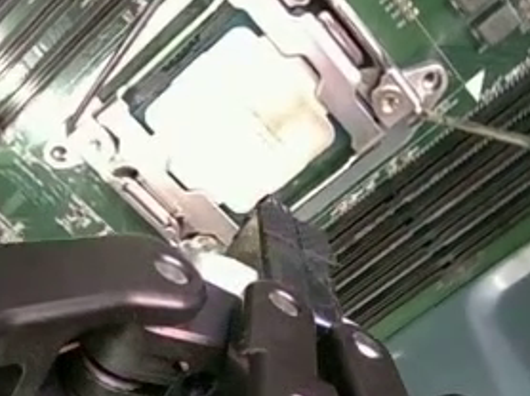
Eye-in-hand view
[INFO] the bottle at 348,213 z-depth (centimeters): Not in view.
[INFO] cpu in frame: 1.
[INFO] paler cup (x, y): Paler cup not found.
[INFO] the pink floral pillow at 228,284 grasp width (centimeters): Pink floral pillow not found.
